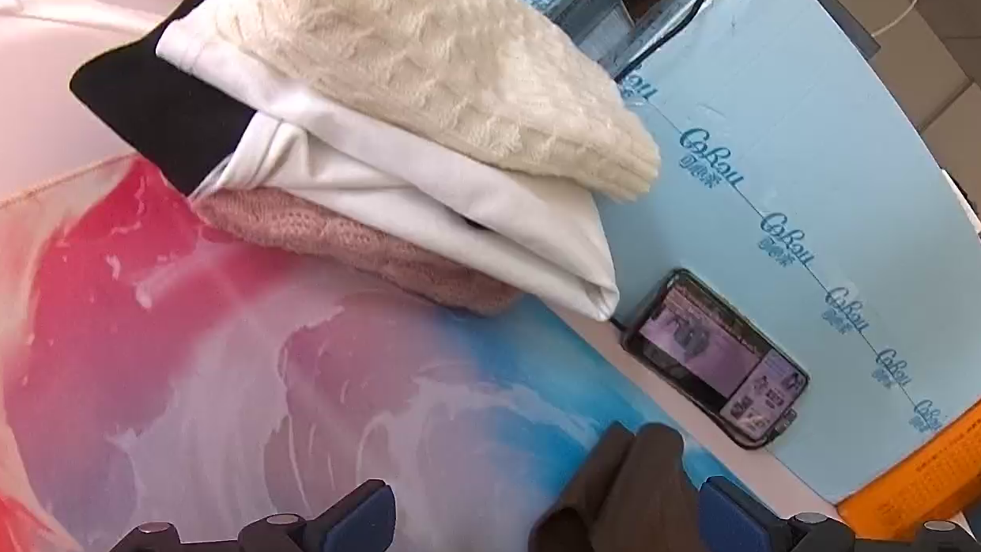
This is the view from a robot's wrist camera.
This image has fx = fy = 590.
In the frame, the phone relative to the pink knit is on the right.
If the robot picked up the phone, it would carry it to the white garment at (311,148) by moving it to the left in the frame.
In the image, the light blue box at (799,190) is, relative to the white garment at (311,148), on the right.
